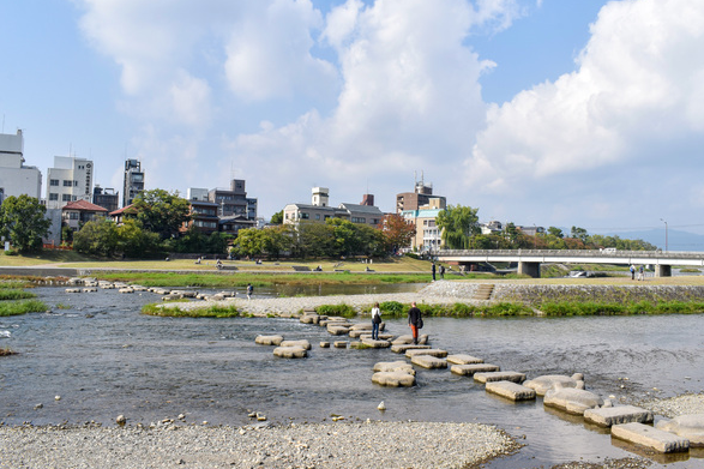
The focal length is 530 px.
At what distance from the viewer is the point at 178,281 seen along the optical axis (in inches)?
2439

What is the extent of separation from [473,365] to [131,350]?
1409cm

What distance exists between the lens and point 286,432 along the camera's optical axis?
12.8 metres

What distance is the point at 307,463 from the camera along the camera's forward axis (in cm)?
1078

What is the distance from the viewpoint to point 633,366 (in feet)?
70.7

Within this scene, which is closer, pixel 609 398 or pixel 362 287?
pixel 609 398

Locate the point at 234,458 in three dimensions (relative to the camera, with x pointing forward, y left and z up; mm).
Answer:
(10978, 2427, -4639)

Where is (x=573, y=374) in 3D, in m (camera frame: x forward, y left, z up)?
(18.77, -7.81, -4.95)

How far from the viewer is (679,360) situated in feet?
75.2

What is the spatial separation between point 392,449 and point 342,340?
14.6 metres

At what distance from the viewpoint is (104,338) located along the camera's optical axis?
82.8ft

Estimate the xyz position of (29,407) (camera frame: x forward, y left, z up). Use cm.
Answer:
(1445, 879, -472)

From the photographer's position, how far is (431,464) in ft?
35.9

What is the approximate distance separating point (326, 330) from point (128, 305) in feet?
61.1

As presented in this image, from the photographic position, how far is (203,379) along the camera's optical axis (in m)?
17.9

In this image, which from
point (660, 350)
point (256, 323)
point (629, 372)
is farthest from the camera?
point (256, 323)

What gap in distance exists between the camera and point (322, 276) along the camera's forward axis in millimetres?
75821

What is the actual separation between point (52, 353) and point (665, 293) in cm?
4526

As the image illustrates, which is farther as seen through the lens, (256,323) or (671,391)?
(256,323)

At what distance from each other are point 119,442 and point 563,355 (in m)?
18.7

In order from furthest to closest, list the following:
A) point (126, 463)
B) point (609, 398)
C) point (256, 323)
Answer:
point (256, 323) > point (609, 398) > point (126, 463)

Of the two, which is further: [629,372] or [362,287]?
[362,287]

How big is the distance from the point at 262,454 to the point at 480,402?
24.1 feet
